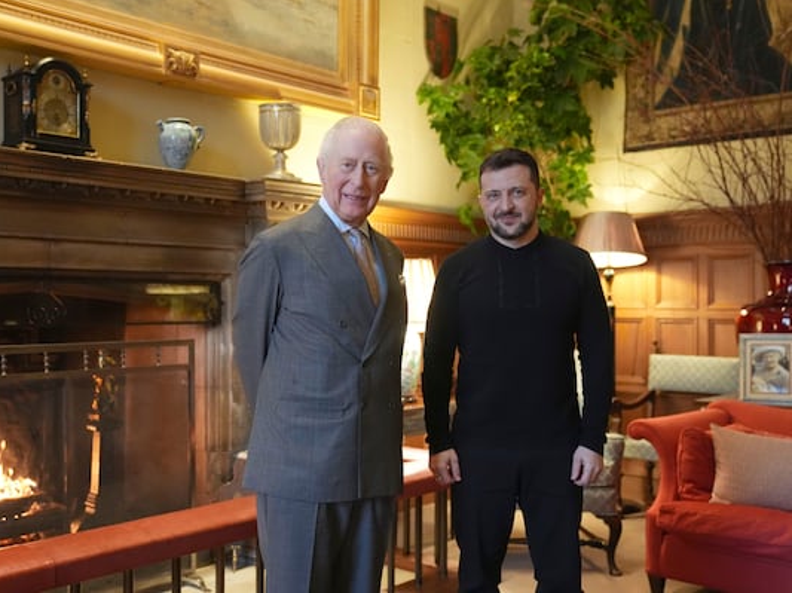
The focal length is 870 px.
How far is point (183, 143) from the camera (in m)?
3.37
